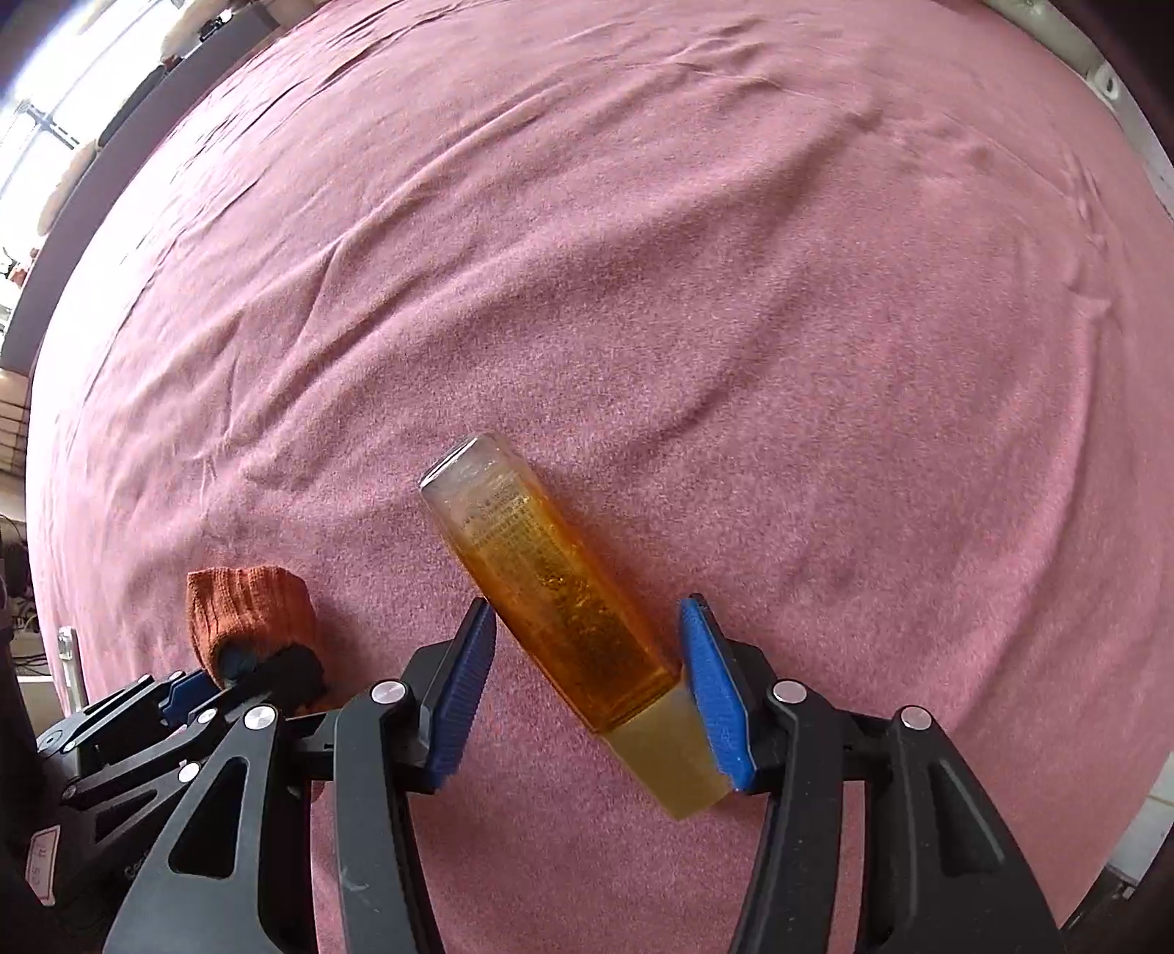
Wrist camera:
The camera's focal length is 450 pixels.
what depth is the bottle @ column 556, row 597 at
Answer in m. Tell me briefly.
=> The bottle @ column 556, row 597 sits 0.108 meters from the camera.
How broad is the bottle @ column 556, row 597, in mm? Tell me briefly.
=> A gripper closing on the bottle @ column 556, row 597 needs an opening of about 28 millimeters.
